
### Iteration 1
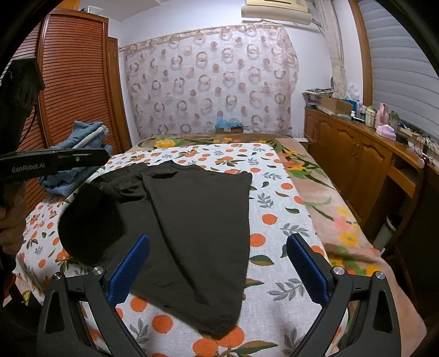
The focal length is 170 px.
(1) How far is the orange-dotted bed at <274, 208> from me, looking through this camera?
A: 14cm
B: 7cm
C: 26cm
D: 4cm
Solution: C
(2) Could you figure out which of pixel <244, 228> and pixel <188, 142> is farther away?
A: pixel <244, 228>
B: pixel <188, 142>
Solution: B
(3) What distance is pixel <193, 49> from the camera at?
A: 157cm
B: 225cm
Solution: A

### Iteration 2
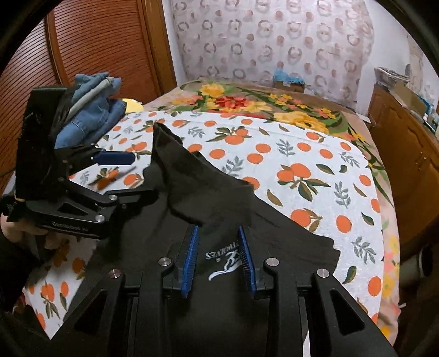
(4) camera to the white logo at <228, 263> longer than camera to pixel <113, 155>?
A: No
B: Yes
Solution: A
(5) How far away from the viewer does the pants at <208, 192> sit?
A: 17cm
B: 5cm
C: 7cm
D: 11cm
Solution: A
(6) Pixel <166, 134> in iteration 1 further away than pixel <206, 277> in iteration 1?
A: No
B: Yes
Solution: B
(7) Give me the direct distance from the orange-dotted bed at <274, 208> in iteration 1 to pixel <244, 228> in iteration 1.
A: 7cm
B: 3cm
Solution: A
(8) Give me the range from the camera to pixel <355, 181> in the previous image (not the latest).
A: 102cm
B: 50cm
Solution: A
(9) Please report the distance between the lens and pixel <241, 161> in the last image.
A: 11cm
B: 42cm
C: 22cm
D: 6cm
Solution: C
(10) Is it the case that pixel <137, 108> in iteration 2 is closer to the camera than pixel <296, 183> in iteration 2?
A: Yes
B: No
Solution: B
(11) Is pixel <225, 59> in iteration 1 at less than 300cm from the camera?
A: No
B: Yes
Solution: B
